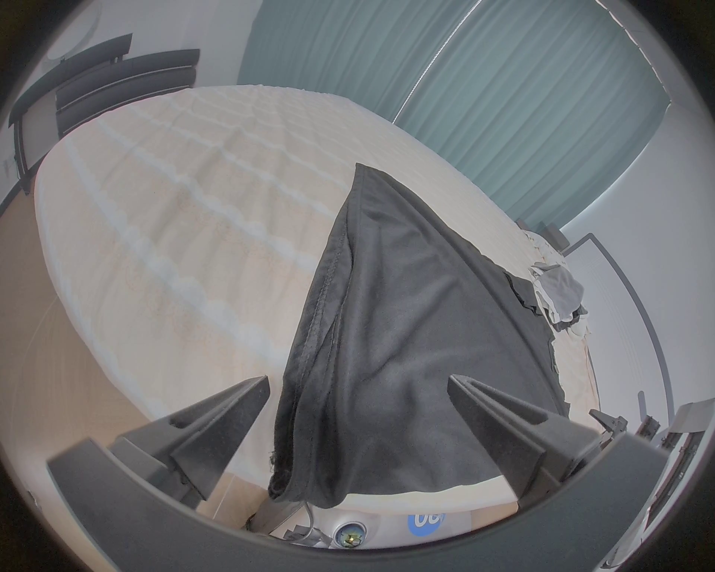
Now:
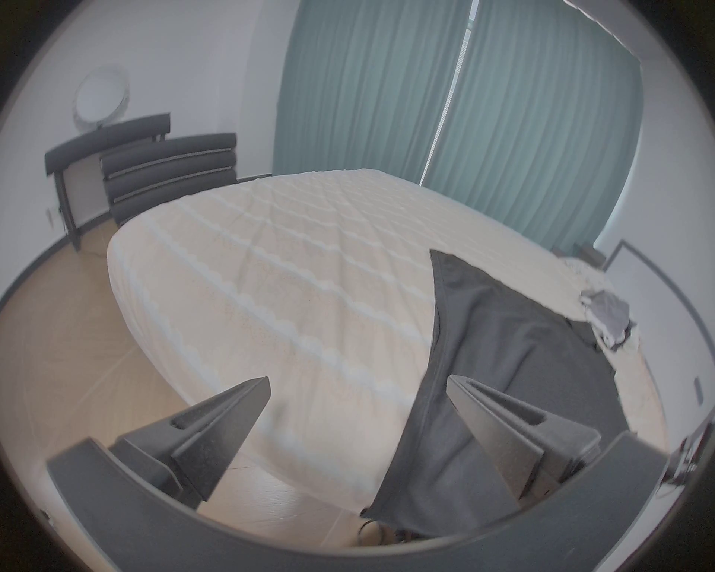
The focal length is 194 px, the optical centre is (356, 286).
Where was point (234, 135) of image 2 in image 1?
[197, 51]
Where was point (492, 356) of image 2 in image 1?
[370, 282]
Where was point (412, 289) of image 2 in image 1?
[293, 192]
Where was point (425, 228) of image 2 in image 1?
[362, 148]
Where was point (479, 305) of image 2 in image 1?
[384, 225]
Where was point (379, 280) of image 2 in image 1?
[252, 177]
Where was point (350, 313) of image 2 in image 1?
[189, 204]
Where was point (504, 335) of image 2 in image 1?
[404, 264]
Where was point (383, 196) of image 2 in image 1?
[331, 115]
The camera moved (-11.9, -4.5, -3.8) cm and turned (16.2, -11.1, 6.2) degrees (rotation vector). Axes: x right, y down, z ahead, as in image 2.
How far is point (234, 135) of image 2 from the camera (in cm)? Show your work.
Same point in image 1: (197, 51)
Lens distortion: too large to triangulate
Estimated depth ≈ 129.2 cm
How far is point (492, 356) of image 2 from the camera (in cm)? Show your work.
Same point in image 1: (370, 282)
Lens distortion: too large to triangulate
Estimated depth ≈ 19.8 cm
